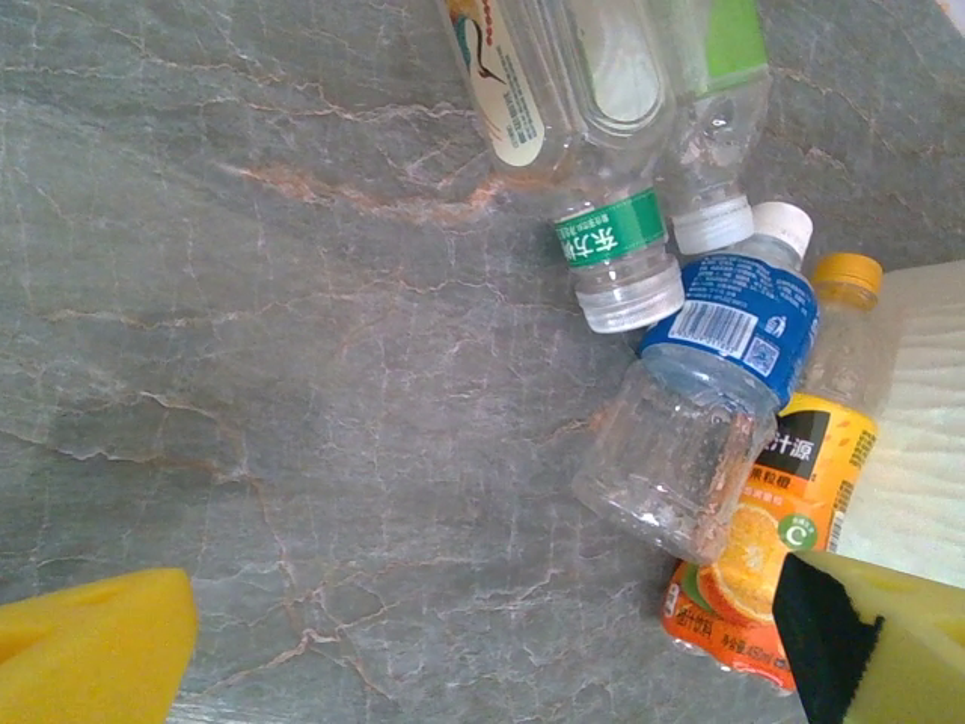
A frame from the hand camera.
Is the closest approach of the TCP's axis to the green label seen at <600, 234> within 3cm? No.
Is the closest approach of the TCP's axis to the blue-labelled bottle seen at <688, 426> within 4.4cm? No.
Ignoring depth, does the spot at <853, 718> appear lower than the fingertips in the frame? Yes.
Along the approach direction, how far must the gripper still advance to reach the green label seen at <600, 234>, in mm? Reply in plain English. Along the tool axis, the green label seen at <600, 234> sits beyond the tool tip by 147mm.
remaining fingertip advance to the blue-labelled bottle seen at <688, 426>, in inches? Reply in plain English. Ignoring sideways offset, the blue-labelled bottle seen at <688, 426> is ahead of the fingertips along the gripper's pointing direction by 5in.
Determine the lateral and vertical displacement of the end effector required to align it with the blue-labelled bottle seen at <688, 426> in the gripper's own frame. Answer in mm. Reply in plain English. The in-plane displacement from the gripper axis to the blue-labelled bottle seen at <688, 426> amounts to 80mm right and 50mm down.
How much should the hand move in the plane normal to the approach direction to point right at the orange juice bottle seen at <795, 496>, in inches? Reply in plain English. The sideways and vertical offset from the gripper's axis to the orange juice bottle seen at <795, 496> is 5in right and 4in down.
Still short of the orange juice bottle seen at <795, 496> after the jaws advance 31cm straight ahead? No.
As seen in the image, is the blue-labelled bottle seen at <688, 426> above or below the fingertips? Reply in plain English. The blue-labelled bottle seen at <688, 426> appears above the fingertips in the image.
